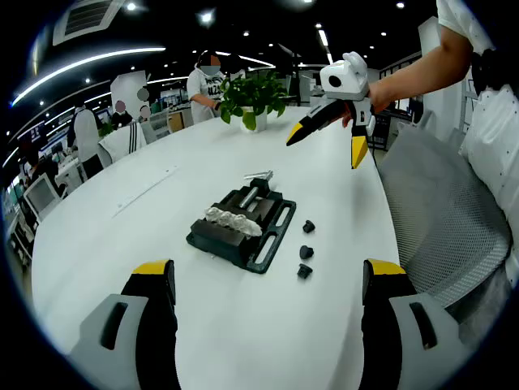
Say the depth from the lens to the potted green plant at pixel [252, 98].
Roughly 70.1 cm from the viewpoint.
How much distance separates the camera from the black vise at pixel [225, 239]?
The depth is 19.5 cm.
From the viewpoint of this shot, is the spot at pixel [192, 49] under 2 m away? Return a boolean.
false
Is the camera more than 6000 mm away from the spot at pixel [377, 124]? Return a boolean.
false
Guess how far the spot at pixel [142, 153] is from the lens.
Close to 71.7 cm.
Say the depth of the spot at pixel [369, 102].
The depth is 22.0 cm.
